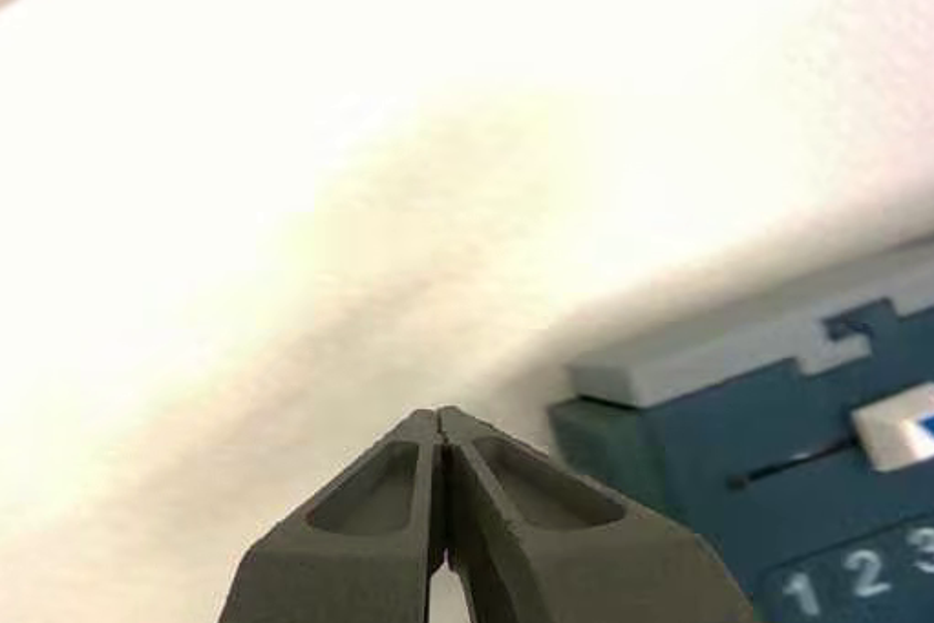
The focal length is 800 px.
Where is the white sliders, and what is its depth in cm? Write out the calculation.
Location: (923, 426)
Edge pixels: (903, 392), (927, 459)
Size in the image = √((927 - 903)² + (459 - 392)²) = 71 px
Actual size ≈ 1.5 cm
Distance from the camera = focal length × actual size / size in the image = 800 × 1.5 / 71 = 16.9 cm
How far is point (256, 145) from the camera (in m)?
0.28
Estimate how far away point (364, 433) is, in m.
0.27
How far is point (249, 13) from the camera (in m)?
0.28
